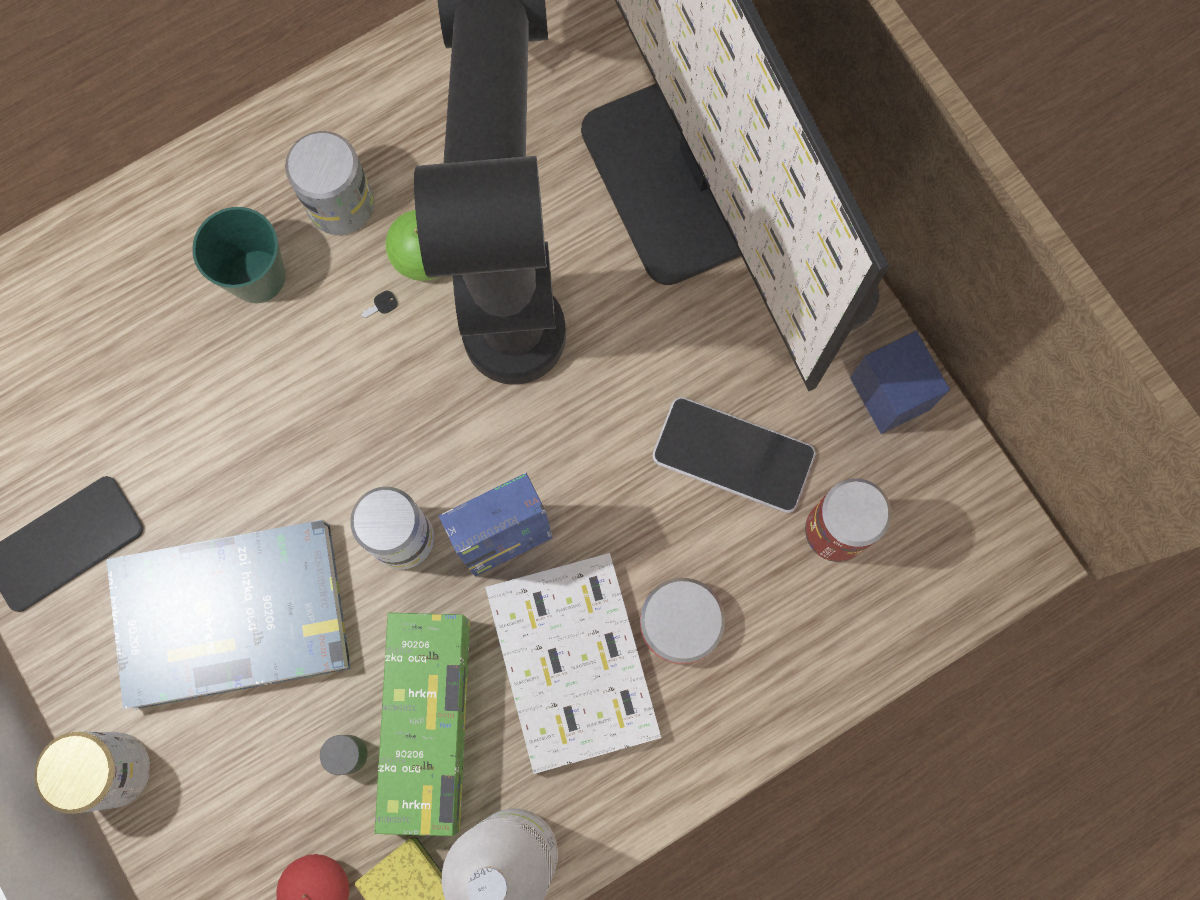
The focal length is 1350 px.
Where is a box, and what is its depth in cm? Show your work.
Location: (497, 525)
Opposite edges: (454, 547), (541, 503)
Apparent span = sqrt((541 - 454)^2 + (547 - 503)^2) = 97 px
Physical span ≈ 8.9 cm
Depth = focal length * physical span / apparent span = 1350 * 8.9 / 97 = 123.9 cm
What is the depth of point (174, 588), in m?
1.360
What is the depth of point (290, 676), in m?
1.342
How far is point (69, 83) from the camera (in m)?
2.359
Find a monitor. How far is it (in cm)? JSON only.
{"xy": [742, 170], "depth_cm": 124.0}
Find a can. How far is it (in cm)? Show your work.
Location: (330, 182)
Opposite edges: (306, 135), (354, 231)
Apparent span = sqrt((354 - 306)^2 + (231 - 135)^2) = 107 px
Physical span ≈ 11.8 cm
Depth = focal length * physical span / apparent span = 1350 * 11.8 / 107 = 148.9 cm
